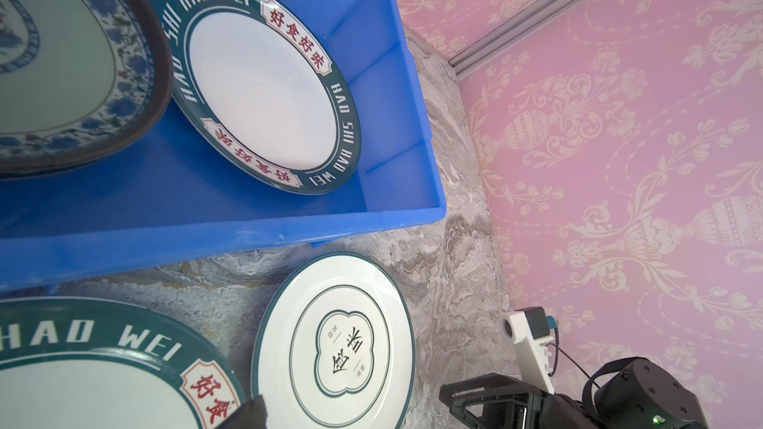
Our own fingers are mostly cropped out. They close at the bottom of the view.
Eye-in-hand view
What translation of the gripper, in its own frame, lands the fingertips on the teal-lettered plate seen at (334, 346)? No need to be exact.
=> left by 6 cm, then down by 11 cm, then forward by 14 cm
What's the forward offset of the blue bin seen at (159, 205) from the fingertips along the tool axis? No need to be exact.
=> 11 cm
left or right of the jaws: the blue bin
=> left
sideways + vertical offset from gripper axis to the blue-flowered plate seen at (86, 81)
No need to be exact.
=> left by 17 cm, then up by 9 cm
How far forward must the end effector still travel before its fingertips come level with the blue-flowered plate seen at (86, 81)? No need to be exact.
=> 11 cm
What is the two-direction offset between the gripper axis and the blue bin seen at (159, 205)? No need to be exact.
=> left by 15 cm, then up by 3 cm
